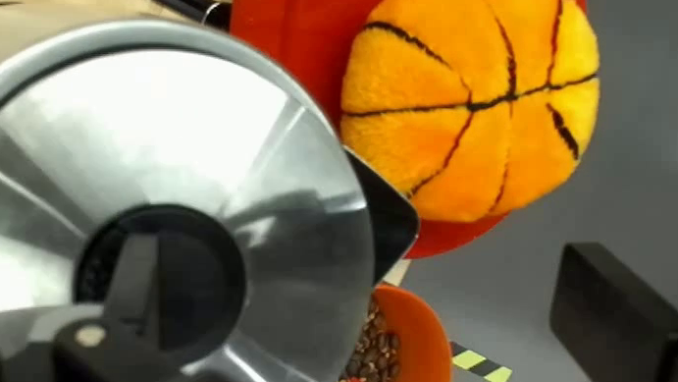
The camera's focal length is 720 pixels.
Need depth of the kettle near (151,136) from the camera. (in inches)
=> Estimated at 6.3 inches.
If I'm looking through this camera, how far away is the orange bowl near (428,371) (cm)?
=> I'd say 45.6 centimetres.
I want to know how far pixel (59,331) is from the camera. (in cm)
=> Looks like 11.0 centimetres.
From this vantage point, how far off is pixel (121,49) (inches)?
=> About 6.2 inches from the camera.
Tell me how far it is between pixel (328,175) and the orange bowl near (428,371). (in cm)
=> approx 29.4 centimetres
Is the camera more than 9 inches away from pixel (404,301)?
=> Yes.
